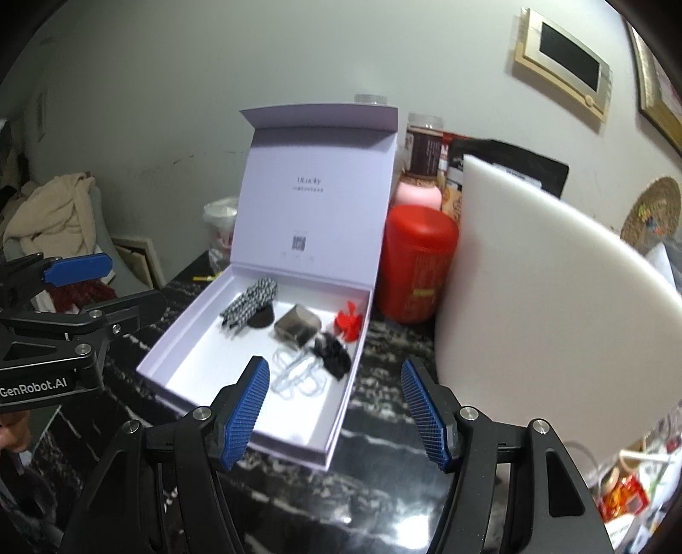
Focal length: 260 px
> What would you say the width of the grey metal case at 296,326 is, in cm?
5.5 cm.
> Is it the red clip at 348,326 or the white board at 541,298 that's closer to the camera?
The white board.
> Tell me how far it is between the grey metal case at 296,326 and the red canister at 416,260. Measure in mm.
168 mm.
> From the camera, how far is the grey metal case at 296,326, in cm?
32.1 cm.
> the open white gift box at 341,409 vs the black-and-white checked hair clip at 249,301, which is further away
The black-and-white checked hair clip.
